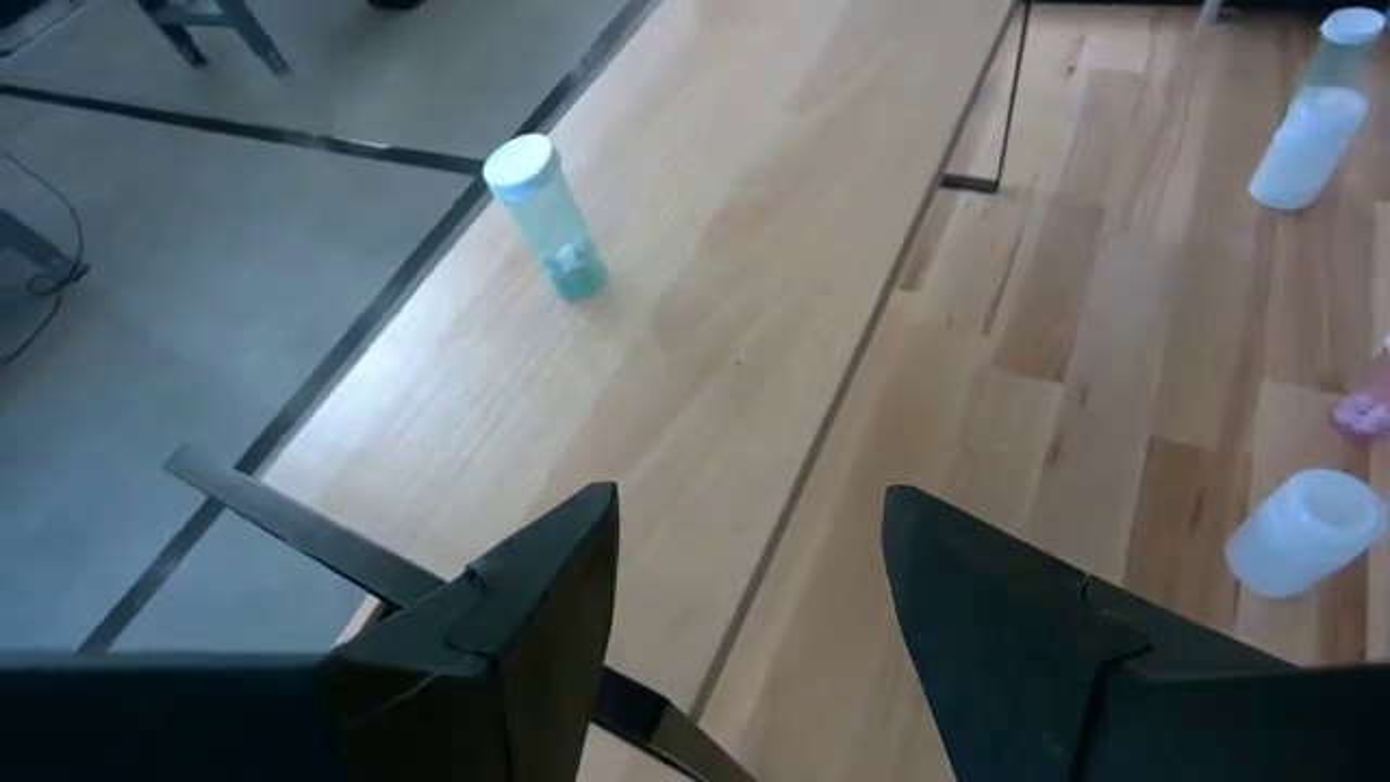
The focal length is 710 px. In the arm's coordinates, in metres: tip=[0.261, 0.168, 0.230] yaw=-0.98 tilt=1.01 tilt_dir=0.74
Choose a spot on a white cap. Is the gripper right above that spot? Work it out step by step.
White cap: pixel (524, 161)
Going straight down, the gripper lands at: (859, 774)
Gap right in the picture ≈ -0.080 m
Gap up in the picture ≈ 0.159 m
Picture right, in the arm's axes = (cos(yaw), sin(yaw)) = (cos(-0.98), sin(-0.98)) = (0.557, -0.830)
Picture up, in the arm's axes = (-sin(yaw), cos(yaw)) = (0.830, 0.557)
Move = gap right × picture right + gap up × picture up = -0.080 × (0.557, -0.830) + 0.159 × (0.830, 0.557) = (0.087, 0.155) m
New position = tip + move = (0.261, 0.168) + (0.087, 0.155) = (0.348, 0.323) m
Distance to move = √(0.087² + 0.155²) = 0.178 m
Lined up (within 0.02 m)? 0.178 ≥ 0.02, so no
